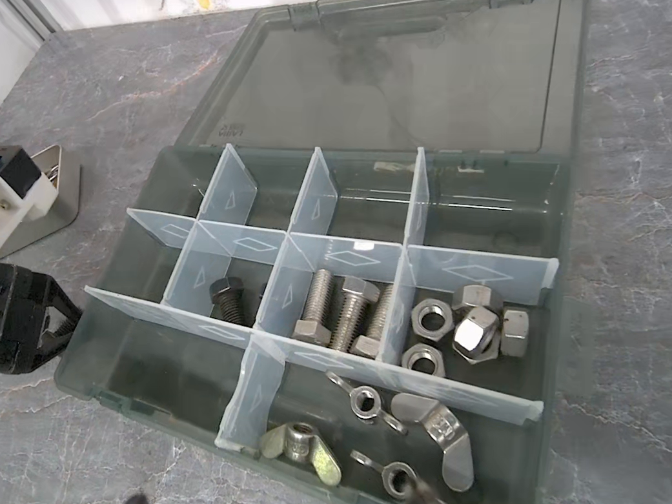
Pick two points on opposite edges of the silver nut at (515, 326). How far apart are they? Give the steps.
Real span ≈ 2.4 cm
Edges: (513, 356), (517, 309)
Span in pixels = √((517 − 513)² + (356 − 309)²) = 47 px
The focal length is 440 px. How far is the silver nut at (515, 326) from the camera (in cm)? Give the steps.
Depth = focal length × real span / span in pixels = 440 × 2.4 / 47 = 22.5 cm
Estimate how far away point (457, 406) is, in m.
0.238
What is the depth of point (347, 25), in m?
0.421
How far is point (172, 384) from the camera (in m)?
0.324
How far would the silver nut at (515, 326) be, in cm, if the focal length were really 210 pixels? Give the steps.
Depth = focal length × real span / span in pixels = 210 × 2.4 / 47 = 10.7 cm
